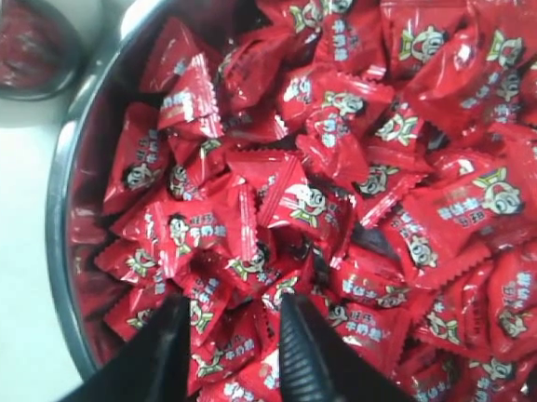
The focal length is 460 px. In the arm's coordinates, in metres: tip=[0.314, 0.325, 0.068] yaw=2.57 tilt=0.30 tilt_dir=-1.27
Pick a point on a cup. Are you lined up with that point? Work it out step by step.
Cup: pixel (17, 57)
Where the gripper would land: (268, 262)
Gap right in the picture ≈ -0.071 m
Gap up in the picture ≈ 0.070 m
Picture right, in the arm's axes = (cos(yaw), sin(yaw)) = (cos(2.57), sin(2.57)) = (-0.841, 0.541)
Picture up, in the arm's axes = (-sin(yaw), cos(yaw)) = (-0.541, -0.841)
Move = gap right * picture right + gap up * picture up = -0.071 * (-0.841, 0.541) + 0.070 * (-0.541, -0.841) = (0.022, -0.097) m
Goal = tip + move = (0.314, 0.325) + (0.022, -0.097) = (0.336, 0.228) m
Distance to move = sqrt(0.022^2 + (-0.097)^2) = 0.099 m
Lined up (within 0.02 m)? 0.099 >= 0.02, so no
